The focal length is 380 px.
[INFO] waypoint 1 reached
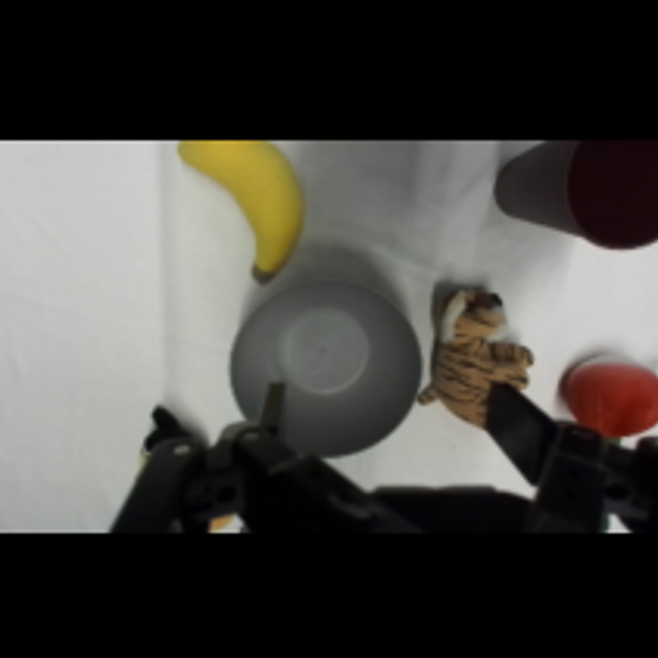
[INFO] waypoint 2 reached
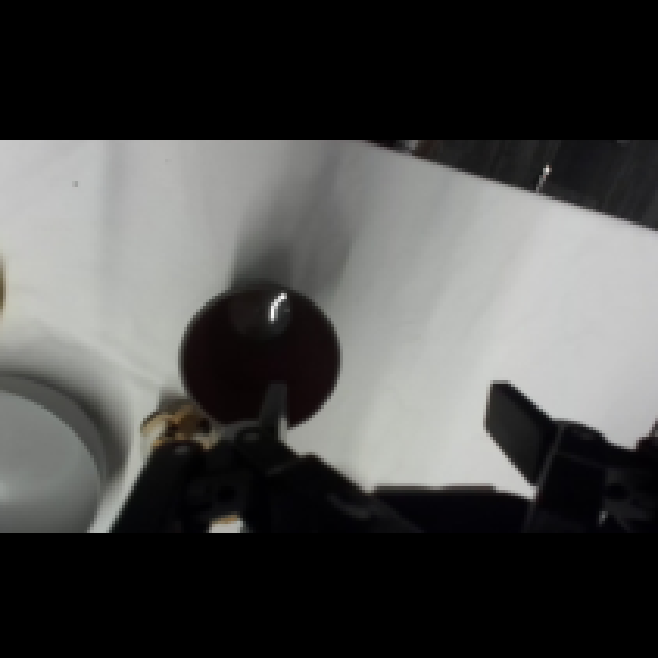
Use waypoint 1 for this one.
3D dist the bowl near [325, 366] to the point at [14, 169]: 0.35 metres
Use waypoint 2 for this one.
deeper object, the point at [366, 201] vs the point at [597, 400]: the point at [597, 400]
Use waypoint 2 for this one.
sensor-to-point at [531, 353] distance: 0.40 metres
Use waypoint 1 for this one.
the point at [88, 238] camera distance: 0.36 metres
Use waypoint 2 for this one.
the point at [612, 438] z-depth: 0.45 metres
